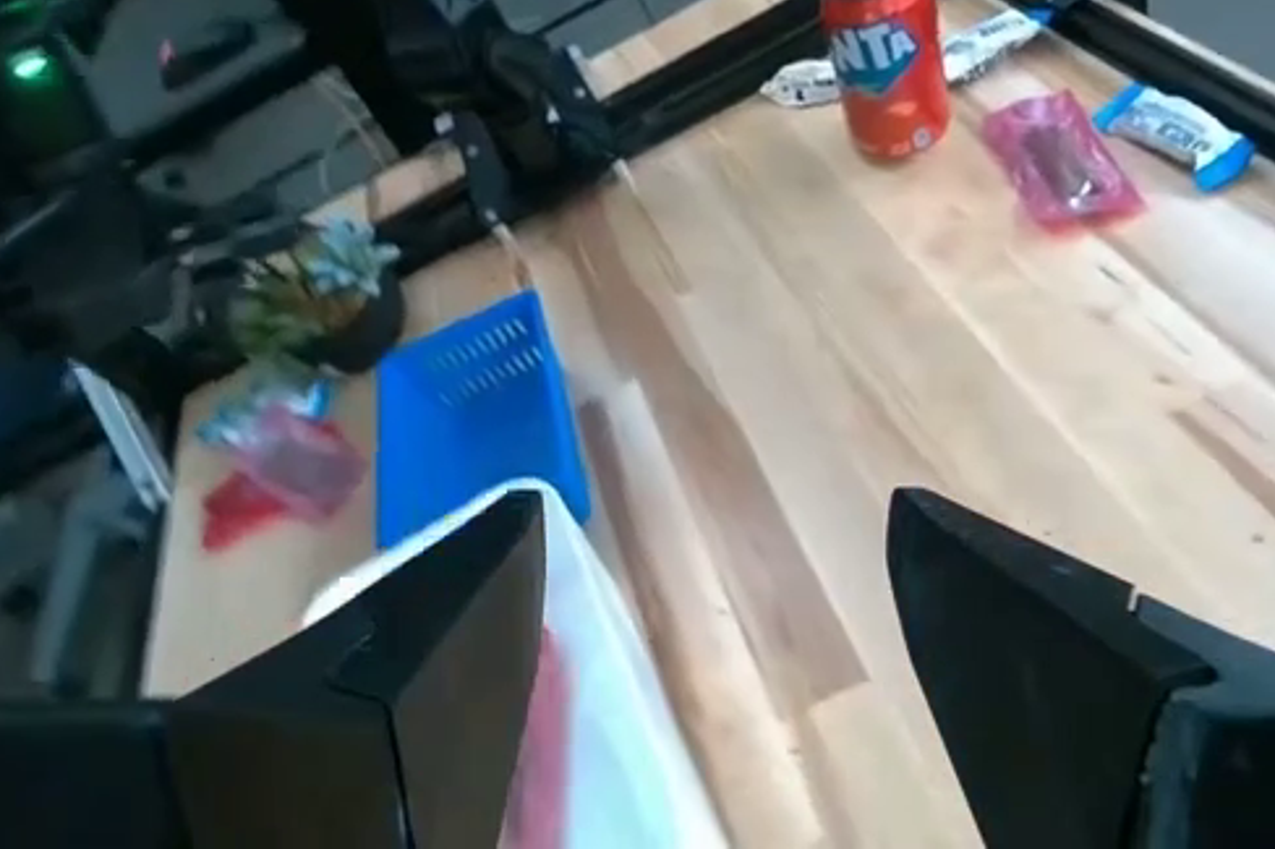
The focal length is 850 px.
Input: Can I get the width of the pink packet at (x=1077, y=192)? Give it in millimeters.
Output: 54 millimeters
